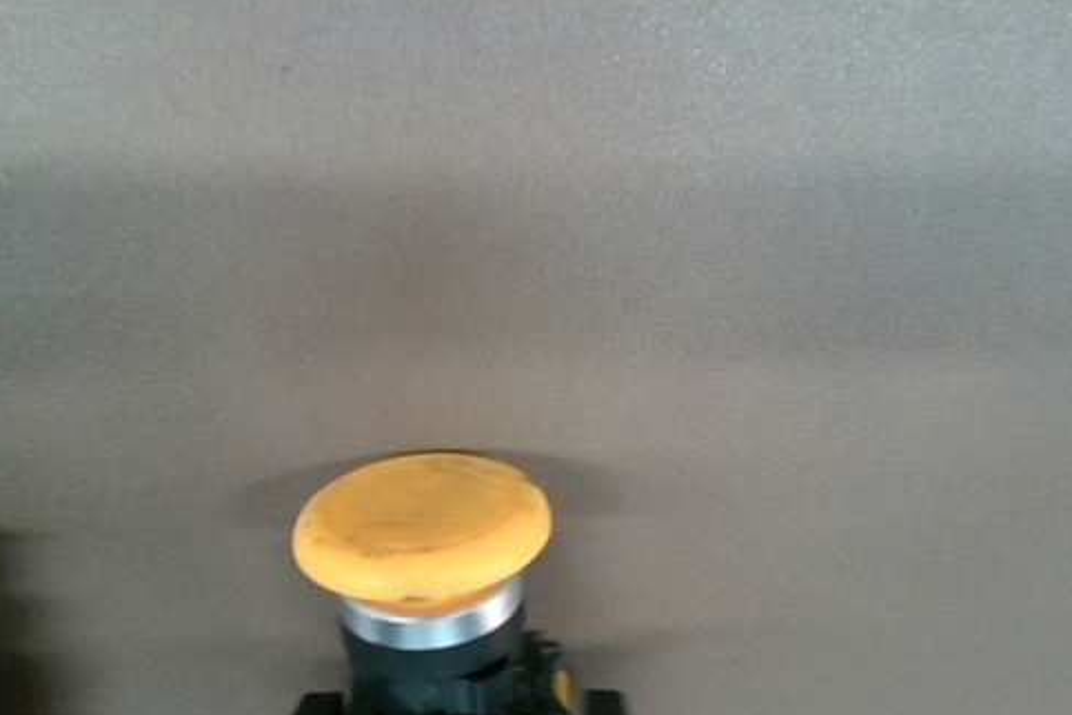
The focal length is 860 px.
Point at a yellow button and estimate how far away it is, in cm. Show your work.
Location: (411, 536)
Edges: (294, 535), (549, 535)
Apparent size = 549 − 294 = 255 px
Physical size ≈ 3.7 cm
Depth = focal length × physical size / apparent size = 860 × 3.7 / 255 = 12.5 cm
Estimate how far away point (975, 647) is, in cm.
16.7
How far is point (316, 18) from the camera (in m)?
0.125
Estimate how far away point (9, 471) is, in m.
0.144
